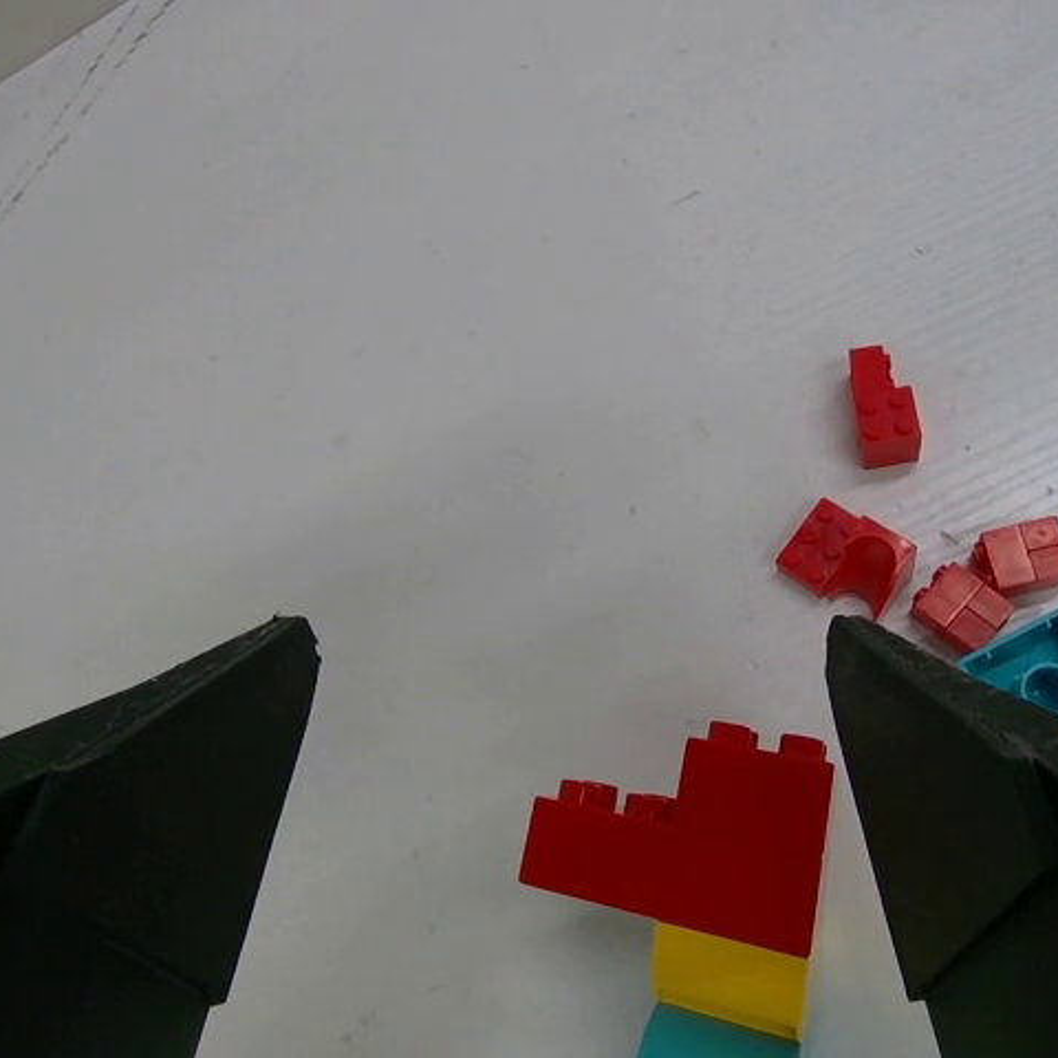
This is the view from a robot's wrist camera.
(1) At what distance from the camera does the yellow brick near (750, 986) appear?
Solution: 17.3 cm or so.
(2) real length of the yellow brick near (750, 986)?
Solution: 3.1 cm.
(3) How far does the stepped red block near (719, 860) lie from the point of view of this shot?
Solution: Maybe 17.7 cm.
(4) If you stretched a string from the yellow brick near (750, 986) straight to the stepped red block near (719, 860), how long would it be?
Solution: Estimated: 2.5 cm.
